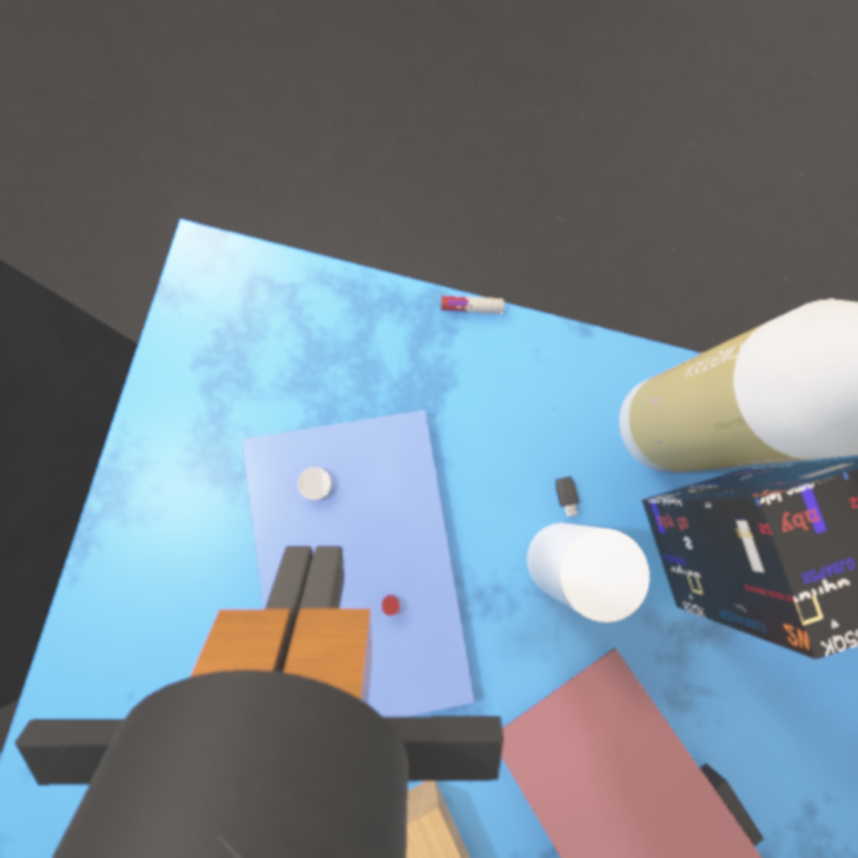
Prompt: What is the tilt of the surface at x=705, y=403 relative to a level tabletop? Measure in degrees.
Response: 90°

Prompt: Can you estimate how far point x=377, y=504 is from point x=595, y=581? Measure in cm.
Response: 14.0cm

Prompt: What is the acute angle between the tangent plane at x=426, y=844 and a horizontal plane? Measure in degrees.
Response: 0°

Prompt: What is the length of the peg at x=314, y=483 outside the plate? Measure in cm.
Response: 0.8cm

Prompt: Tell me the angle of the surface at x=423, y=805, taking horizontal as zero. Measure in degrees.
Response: 90°

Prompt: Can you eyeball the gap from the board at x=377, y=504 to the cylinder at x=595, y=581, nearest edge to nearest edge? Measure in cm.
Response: 5.2cm

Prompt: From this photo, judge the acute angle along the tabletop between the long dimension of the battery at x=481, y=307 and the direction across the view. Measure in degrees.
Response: 2°

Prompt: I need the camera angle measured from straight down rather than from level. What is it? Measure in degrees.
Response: 9°

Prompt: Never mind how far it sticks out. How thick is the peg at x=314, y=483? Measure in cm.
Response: 2.1cm

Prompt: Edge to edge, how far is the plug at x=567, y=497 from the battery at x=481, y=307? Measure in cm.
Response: 12.2cm

